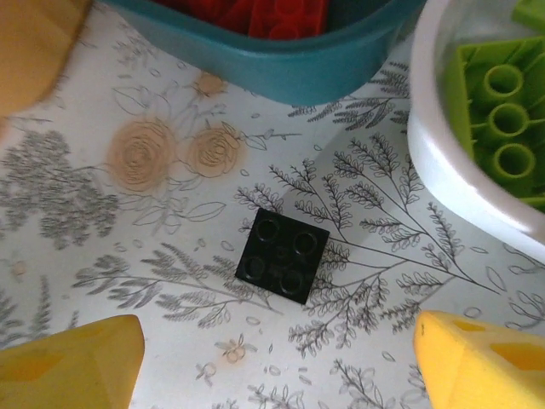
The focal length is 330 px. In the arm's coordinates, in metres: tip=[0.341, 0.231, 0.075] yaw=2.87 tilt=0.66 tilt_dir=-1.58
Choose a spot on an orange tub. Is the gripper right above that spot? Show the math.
Orange tub: at (30, 43)
Going straight down, the gripper lands at: (303, 307)
Gap right in the picture ≈ -0.129 m
Gap up in the picture ≈ 0.130 m
Picture right, in the arm's axes = (cos(yaw), sin(yaw)) = (cos(2.87), sin(2.87)) = (-0.963, 0.268)
Picture up, in the arm's axes = (-sin(yaw), cos(yaw)) = (-0.268, -0.963)
Move = gap right · picture right + gap up · picture up = -0.129 · (-0.963, 0.268) + 0.130 · (-0.268, -0.963) = (0.089, -0.160) m
Goal = tip + move = (0.341, 0.231) + (0.089, -0.160) = (0.430, 0.071) m
Length of the move = √(0.089² + (-0.160)²) = 0.183 m
Lined up (within 0.02 m)? 0.183 ≥ 0.02, so no
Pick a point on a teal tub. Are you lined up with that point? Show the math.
Teal tub: at (281, 64)
Going straight down, the gripper lands at: (303, 307)
Gap right in the picture ≈ 0.002 m
Gap up in the picture ≈ 0.083 m
Picture right, in the arm's axes = (cos(yaw), sin(yaw)) = (cos(2.87), sin(2.87)) = (-0.963, 0.268)
Picture up, in the arm's axes = (-sin(yaw), cos(yaw)) = (-0.268, -0.963)
Move = gap right · picture right + gap up · picture up = 0.002 · (-0.963, 0.268) + 0.083 · (-0.268, -0.963) = (-0.024, -0.079) m
Goal = tip + move = (0.341, 0.231) + (-0.024, -0.079) = (0.317, 0.152) m
Length of the move = √((-0.024)² + (-0.079)²) = 0.083 m
Lined up (within 0.02 m)? 0.083 ≥ 0.02, so no
